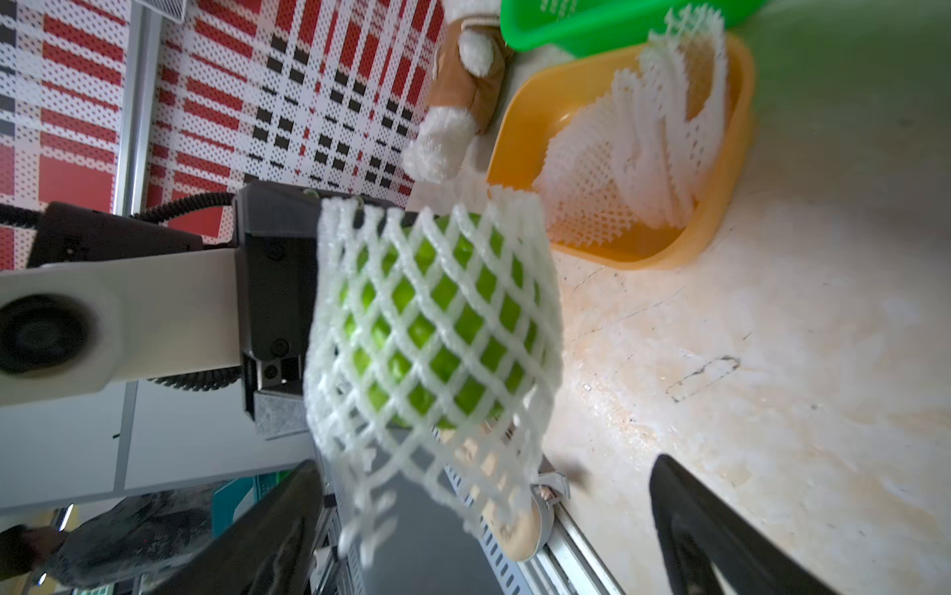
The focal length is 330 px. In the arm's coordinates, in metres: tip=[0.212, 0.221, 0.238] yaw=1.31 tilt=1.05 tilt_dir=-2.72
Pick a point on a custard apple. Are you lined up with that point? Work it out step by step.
Custard apple: at (437, 319)
Going straight down, the gripper lands at: (716, 430)
Error right in the picture ≈ 0.016 m, ignoring height (the point only appears left of the landing spot because of the viewpoint)
Error up in the picture ≈ 0.038 m
Picture right, in the arm's axes = (cos(yaw), sin(yaw)) = (cos(1.31), sin(1.31)) = (0.258, 0.966)
Picture up, in the arm's axes = (-sin(yaw), cos(yaw)) = (-0.966, 0.258)
Move = error right × picture right + error up × picture up = 0.016 × (0.258, 0.966) + 0.038 × (-0.966, 0.258) = (-0.033, 0.025) m
Target = tip + move = (0.212, 0.221) + (-0.033, 0.025) = (0.179, 0.246) m
Distance to move = √((-0.033)² + 0.025²) = 0.041 m
Lined up (within 0.02 m)? 0.041 ≥ 0.02, so no
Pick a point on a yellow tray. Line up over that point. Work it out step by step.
Yellow tray: at (518, 128)
Going straight down, the gripper lands at: (716, 430)
Error right in the picture ≈ -0.138 m
Error up in the picture ≈ 0.306 m
Picture right, in the arm's axes = (cos(yaw), sin(yaw)) = (cos(1.31), sin(1.31)) = (0.258, 0.966)
Picture up, in the arm's axes = (-sin(yaw), cos(yaw)) = (-0.966, 0.258)
Move = error right × picture right + error up × picture up = -0.138 × (0.258, 0.966) + 0.306 × (-0.966, 0.258) = (-0.331, -0.054) m
Target = tip + move = (0.212, 0.221) + (-0.331, -0.054) = (-0.119, 0.167) m
Distance to move = √((-0.331)² + (-0.054)²) = 0.335 m
Lined up before moving (within 0.02 m)? 0.335 ≥ 0.02, so no
